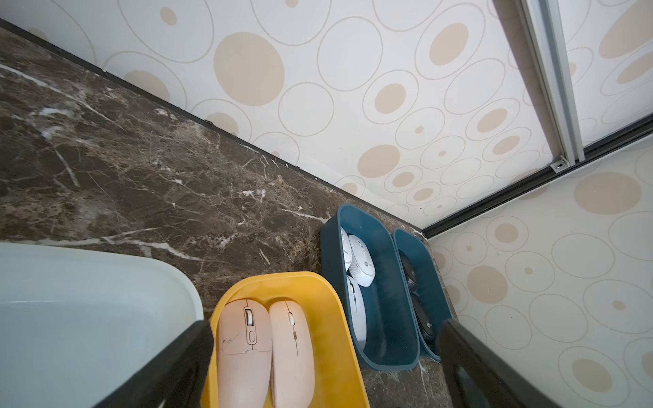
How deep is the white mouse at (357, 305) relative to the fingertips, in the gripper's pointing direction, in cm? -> 19.8 centimeters
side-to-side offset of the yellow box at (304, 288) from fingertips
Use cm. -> 2.5 centimeters left
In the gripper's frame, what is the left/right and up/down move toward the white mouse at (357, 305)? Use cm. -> 5.4 centimeters right, 21.6 centimeters down
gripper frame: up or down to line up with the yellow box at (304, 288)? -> down
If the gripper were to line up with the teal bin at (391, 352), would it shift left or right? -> right
